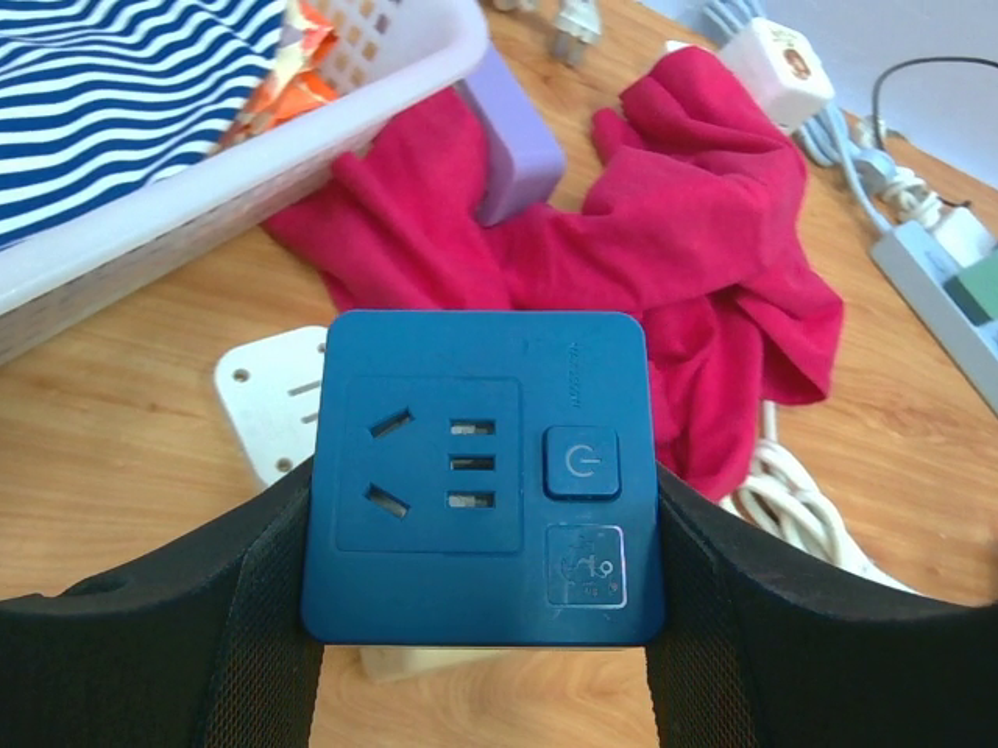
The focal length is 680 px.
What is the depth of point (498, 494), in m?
0.112
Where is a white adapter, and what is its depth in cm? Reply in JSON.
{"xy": [771, 58], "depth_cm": 40.5}
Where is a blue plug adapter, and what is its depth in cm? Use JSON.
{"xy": [482, 536], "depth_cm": 10.9}
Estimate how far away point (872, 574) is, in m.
0.324
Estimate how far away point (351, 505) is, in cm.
11.2
